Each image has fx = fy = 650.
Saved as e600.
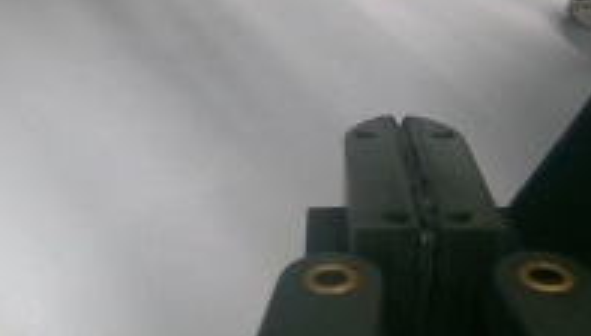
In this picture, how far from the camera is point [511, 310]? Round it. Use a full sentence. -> In camera coordinates, point [511, 310] has a depth of 6 cm.
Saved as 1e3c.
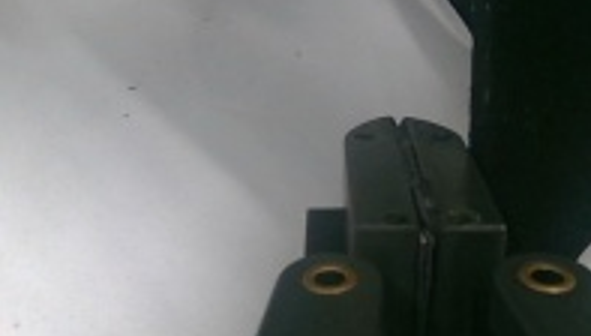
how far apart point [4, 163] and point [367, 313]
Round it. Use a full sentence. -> The 3D distance between point [4, 163] and point [367, 313] comes to 9 cm.
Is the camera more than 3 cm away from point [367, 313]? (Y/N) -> Y
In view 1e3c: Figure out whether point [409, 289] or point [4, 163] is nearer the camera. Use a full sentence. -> Comparing how far point [4, 163] and point [409, 289] are from the camera, the nearer is point [409, 289].
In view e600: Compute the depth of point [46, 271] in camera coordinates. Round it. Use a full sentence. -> The distance from the camera to point [46, 271] is 12 cm.
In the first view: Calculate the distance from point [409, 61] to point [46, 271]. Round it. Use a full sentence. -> Measured in 3D, the distance from point [409, 61] to point [46, 271] is 9 cm.
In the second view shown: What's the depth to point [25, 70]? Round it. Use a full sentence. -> The estimated depth of point [25, 70] from the camera is 14 cm.
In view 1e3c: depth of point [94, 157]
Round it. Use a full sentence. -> The distance between the lens and point [94, 157] is 13 cm.
